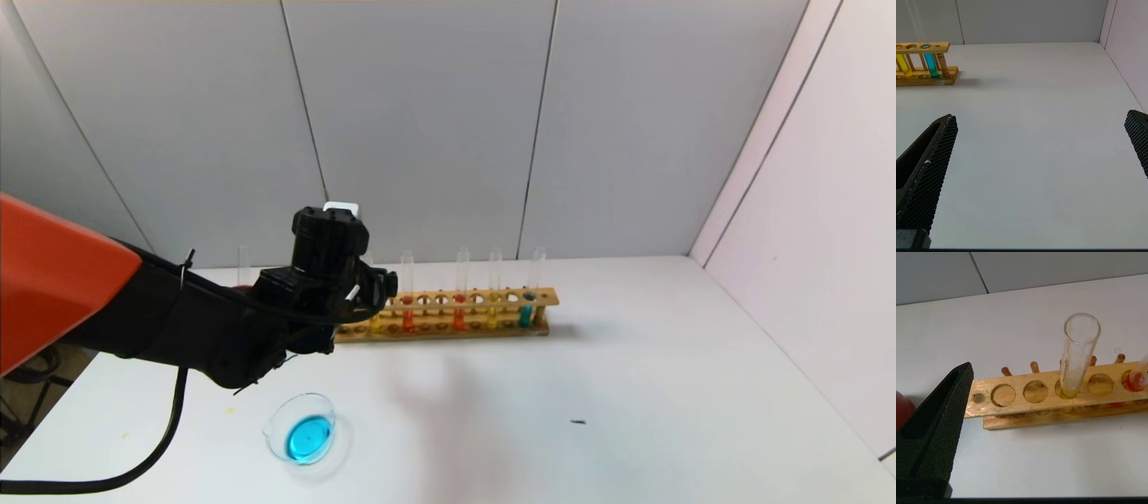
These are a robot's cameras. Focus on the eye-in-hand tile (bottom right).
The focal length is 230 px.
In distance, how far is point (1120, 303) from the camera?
1.076 ft

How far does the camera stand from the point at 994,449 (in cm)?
28.4

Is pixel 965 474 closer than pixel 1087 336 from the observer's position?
No

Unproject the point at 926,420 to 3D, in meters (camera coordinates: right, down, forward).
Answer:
(-0.034, 0.015, 0.085)

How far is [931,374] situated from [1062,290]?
9.27 inches

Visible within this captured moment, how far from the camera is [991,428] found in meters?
0.283

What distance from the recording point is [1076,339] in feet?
0.393

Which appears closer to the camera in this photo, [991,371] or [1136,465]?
[1136,465]

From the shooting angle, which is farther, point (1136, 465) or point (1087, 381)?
point (1136, 465)

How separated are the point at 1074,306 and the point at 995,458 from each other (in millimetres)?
244

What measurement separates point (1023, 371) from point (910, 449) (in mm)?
246

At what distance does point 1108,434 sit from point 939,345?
0.273 metres

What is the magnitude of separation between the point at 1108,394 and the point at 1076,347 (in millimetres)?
101

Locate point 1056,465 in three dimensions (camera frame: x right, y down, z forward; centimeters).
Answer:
(4.1, 10.3, 26.4)

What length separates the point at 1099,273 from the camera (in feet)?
1.111

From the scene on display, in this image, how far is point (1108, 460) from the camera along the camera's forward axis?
255 mm

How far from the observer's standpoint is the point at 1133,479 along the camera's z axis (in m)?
0.243

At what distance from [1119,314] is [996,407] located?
0.236 m

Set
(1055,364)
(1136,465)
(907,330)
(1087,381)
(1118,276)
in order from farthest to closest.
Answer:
1. (907,330)
2. (1118,276)
3. (1055,364)
4. (1136,465)
5. (1087,381)

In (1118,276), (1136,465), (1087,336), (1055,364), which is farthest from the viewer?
(1118,276)

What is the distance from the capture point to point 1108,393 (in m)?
0.200

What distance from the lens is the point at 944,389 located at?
0.326ft

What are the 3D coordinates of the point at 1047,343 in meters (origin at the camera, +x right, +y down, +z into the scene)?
(0.038, -0.050, 0.324)
